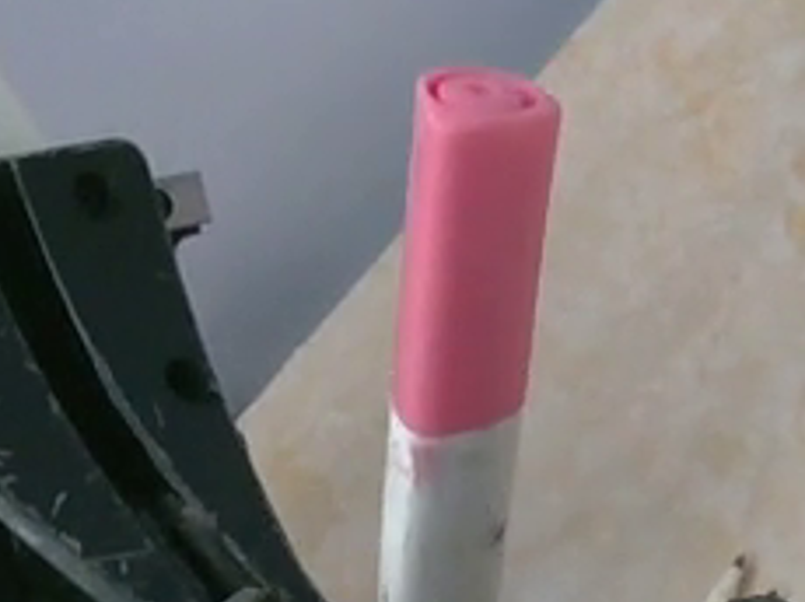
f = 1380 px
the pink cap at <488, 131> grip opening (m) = 0.011
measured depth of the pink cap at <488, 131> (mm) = 107
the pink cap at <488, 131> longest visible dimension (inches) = 1.2
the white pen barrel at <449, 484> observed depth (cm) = 12.5
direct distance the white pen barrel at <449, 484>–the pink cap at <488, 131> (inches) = 1.3
